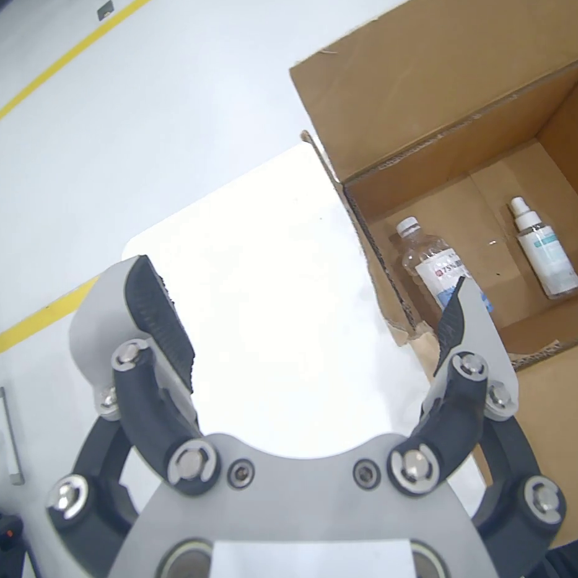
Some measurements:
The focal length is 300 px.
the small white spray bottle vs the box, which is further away small white spray bottle
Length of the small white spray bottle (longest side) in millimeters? 139
